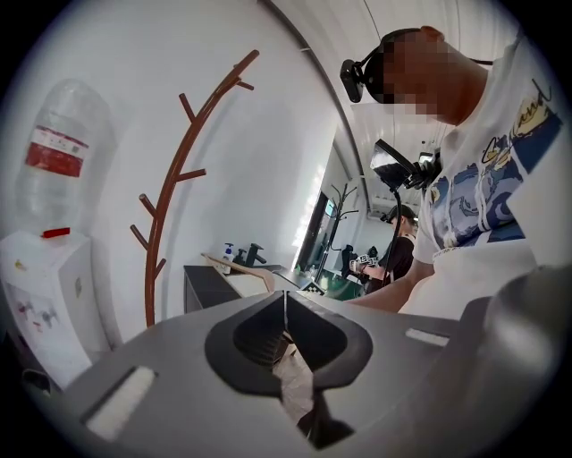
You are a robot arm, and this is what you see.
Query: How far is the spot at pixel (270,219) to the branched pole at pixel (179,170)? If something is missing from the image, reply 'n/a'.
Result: 0.718 m.
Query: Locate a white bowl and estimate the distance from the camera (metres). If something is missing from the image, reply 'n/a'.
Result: n/a
